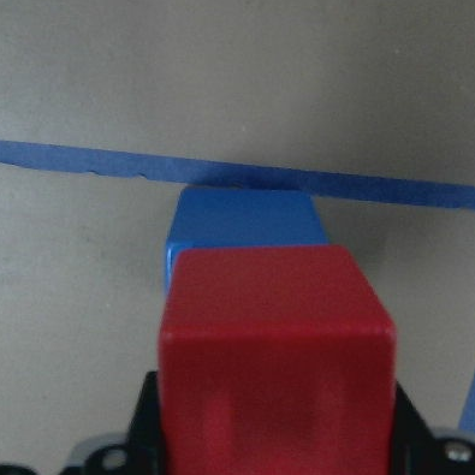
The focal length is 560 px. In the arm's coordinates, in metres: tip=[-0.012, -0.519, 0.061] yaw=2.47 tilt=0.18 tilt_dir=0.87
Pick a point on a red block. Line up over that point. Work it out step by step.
Red block: at (278, 333)
Where the gripper would land: (257, 296)
Gap right in the image ≈ 0.000 m
Gap up in the image ≈ 0.038 m (measured parallel to the ground, though from here the point appears below the landing spot)
Image right, in the arm's axes = (cos(yaw), sin(yaw)) = (cos(2.47), sin(2.47)) = (-0.783, 0.622)
Image up, in the arm's axes = (-sin(yaw), cos(yaw)) = (-0.622, -0.783)
Move = gap right × image right + gap up × image up = 0.000 × (-0.783, 0.622) + 0.038 × (-0.622, -0.783) = (-0.024, -0.030) m
Target = tip + move = (-0.012, -0.519) + (-0.024, -0.030) = (-0.036, -0.549) m
Length of the move = √((-0.024)² + (-0.030)²) = 0.038 m
Lined up before moving (within 0.02 m)? 0.038 ≥ 0.02, so no
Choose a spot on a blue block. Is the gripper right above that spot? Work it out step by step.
Blue block: at (214, 217)
Where the gripper would land: (257, 296)
Gap right in the image ≈ -0.015 m
Gap up in the image ≈ 0.044 m
Image right, in the arm's axes = (cos(yaw), sin(yaw)) = (cos(2.47), sin(2.47)) = (-0.783, 0.622)
Image up, in the arm's axes = (-sin(yaw), cos(yaw)) = (-0.622, -0.783)
Move = gap right × image right + gap up × image up = -0.015 × (-0.783, 0.622) + 0.044 × (-0.622, -0.783) = (-0.016, -0.044) m
Target = tip + move = (-0.012, -0.519) + (-0.016, -0.044) = (-0.028, -0.563) m
Length of the move = √((-0.016)² + (-0.044)²) = 0.047 m
Lined up (within 0.02 m)? 0.047 ≥ 0.02, so no
